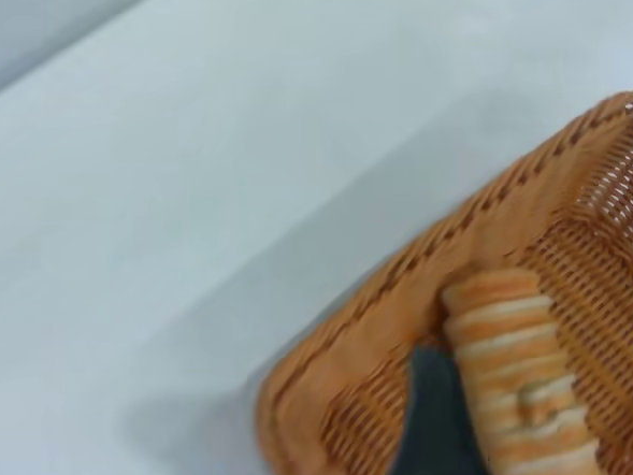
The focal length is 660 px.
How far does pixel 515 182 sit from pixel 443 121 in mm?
118

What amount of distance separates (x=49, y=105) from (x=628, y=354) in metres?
0.40

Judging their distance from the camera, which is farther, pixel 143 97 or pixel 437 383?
pixel 143 97

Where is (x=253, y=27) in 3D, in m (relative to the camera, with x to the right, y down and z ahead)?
(-0.045, -0.149, 0.470)

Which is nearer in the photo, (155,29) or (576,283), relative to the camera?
(576,283)

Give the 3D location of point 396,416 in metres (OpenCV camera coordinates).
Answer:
(0.046, 0.105, 0.384)

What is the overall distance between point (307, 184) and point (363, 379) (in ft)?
0.43

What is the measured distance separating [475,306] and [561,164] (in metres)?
0.09

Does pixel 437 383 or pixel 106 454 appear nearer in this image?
pixel 437 383

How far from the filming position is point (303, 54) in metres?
0.47

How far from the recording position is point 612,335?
1.352ft

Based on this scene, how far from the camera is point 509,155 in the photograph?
1.507 feet

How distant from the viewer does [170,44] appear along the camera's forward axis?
1.501 feet

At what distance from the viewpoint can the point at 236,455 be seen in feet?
1.23

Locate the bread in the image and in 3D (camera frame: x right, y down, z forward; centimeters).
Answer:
(515, 388), at (10.5, 8.0, 34.8)

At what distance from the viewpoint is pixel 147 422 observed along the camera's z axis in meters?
0.38

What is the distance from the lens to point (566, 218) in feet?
1.40

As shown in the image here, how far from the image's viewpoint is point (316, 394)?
1.175ft
